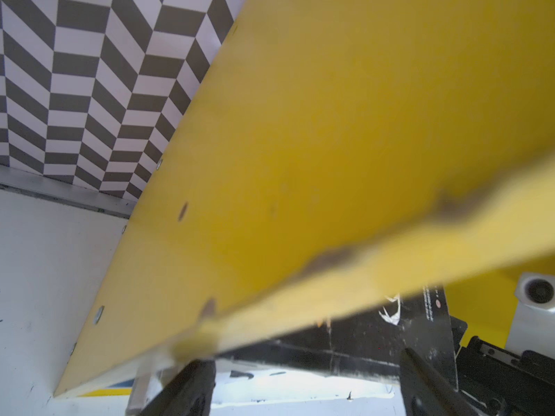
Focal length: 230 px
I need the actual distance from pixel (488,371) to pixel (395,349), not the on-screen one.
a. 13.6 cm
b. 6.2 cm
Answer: a
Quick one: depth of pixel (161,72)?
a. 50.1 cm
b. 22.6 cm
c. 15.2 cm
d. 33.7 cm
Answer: b
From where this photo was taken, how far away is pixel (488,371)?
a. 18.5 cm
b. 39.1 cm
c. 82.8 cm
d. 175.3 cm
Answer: a
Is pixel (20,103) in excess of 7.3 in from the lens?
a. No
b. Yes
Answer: b
